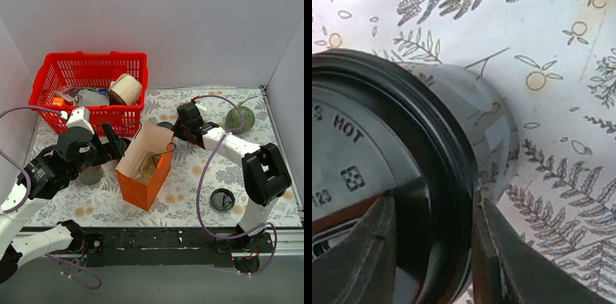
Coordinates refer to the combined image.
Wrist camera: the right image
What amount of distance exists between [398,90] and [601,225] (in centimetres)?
12.1

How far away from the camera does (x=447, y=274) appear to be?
15.1 cm

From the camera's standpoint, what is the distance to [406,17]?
0.826ft

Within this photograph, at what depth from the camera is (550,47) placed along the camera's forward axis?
0.738 feet

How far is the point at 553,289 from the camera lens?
3.39 inches

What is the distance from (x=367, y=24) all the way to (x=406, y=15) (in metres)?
0.022

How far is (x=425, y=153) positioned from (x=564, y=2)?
111 millimetres

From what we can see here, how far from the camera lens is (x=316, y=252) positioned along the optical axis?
0.530 ft

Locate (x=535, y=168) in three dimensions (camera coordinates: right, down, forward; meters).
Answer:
(0.031, 0.007, 0.236)

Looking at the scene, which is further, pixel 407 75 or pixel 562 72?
pixel 562 72

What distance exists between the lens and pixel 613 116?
0.218 metres

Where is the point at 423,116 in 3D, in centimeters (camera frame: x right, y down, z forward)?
(-1.1, -1.0, 14.4)

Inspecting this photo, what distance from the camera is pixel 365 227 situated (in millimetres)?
118

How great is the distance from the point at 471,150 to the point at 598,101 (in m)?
0.086

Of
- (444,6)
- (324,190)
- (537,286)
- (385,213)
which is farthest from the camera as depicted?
(444,6)

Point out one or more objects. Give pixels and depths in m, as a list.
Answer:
- lidded black cup (332, 152): 0.150 m

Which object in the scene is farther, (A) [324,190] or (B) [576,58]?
(B) [576,58]

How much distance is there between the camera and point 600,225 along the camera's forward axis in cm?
22.7
